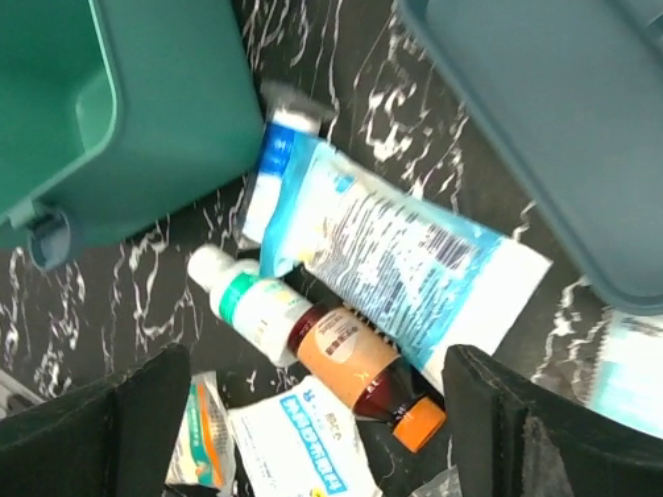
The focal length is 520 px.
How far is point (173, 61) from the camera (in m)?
0.294
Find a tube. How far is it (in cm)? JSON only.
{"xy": [407, 259], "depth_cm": 29.0}
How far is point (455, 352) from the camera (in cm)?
13.6
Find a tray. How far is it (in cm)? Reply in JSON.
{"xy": [606, 132], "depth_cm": 24.9}
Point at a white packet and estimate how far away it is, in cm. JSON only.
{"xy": [305, 468], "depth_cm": 34.9}
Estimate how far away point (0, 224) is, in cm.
32.1
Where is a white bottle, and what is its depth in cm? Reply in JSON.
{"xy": [248, 306], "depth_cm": 32.6}
